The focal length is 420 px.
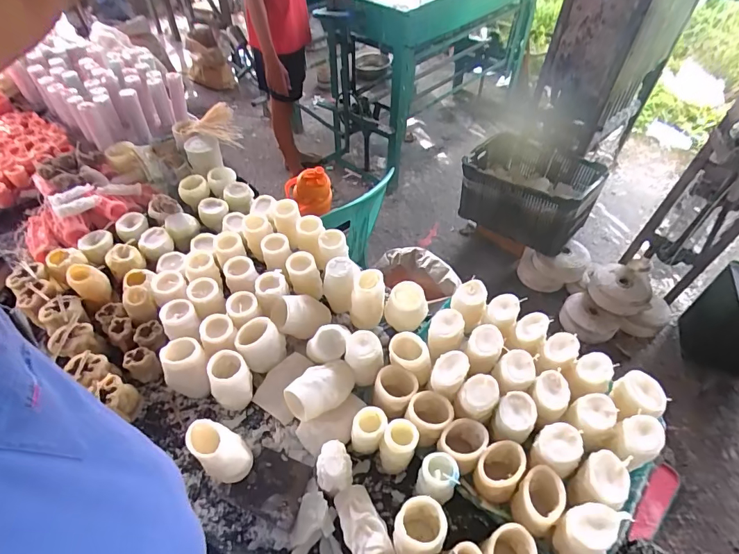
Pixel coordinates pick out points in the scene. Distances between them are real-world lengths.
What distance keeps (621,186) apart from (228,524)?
248.3 cm

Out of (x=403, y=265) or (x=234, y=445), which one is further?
(x=403, y=265)

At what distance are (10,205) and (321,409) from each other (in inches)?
39.04

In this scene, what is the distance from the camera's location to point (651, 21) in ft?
5.097

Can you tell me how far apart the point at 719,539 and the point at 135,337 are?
162.4 centimetres

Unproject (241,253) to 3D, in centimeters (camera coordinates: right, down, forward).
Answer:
(-26.8, -4.9, 87.7)

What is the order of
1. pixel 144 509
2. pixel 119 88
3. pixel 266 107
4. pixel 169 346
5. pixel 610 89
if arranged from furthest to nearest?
pixel 266 107
pixel 610 89
pixel 119 88
pixel 169 346
pixel 144 509

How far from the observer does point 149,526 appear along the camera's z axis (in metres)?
0.308

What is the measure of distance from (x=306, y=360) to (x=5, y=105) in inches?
52.92

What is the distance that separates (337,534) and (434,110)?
7.813ft

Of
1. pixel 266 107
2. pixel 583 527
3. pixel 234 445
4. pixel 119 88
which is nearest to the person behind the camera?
pixel 583 527

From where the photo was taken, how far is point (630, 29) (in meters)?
1.568

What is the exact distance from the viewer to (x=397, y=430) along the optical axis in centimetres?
65.2

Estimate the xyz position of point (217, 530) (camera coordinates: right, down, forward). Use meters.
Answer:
(-0.232, 0.386, 0.637)

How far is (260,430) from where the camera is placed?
0.739 meters

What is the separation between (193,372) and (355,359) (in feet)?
0.899

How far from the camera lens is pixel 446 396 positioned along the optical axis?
2.285ft

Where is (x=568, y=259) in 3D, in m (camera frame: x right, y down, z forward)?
(0.794, -0.071, 1.672)

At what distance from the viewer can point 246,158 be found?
234.7cm

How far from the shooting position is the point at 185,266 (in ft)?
2.753

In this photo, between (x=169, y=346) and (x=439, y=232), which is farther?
(x=439, y=232)

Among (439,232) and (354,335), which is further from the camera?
(439,232)

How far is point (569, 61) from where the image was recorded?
1.812 meters
